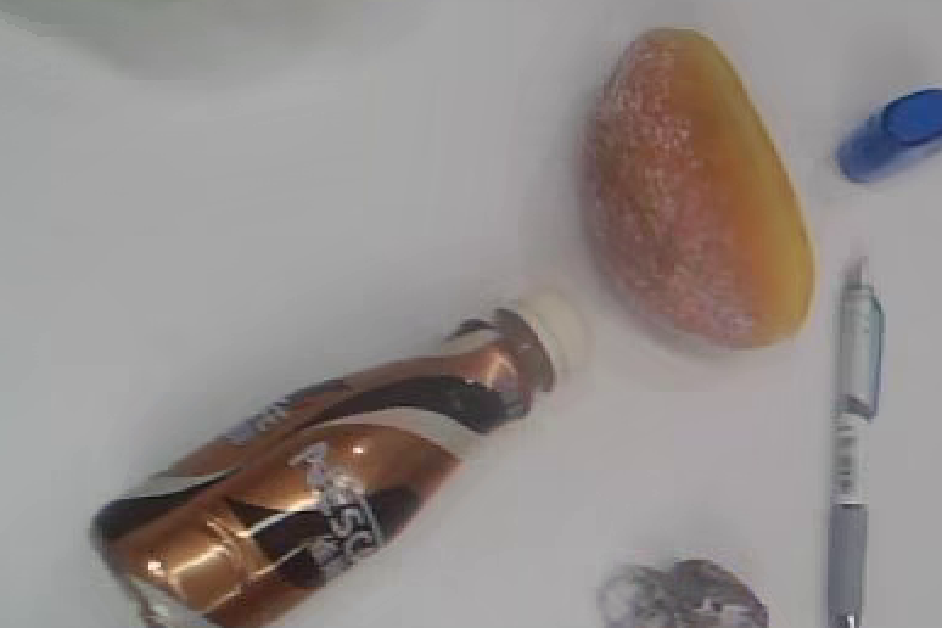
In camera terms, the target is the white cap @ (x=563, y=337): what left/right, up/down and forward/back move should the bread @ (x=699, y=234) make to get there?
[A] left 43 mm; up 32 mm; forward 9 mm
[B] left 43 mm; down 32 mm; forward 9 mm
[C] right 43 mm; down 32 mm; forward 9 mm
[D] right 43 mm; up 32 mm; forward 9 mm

B

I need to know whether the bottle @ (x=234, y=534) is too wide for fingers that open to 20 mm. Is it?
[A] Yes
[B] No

A

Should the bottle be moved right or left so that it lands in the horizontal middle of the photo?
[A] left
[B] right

B

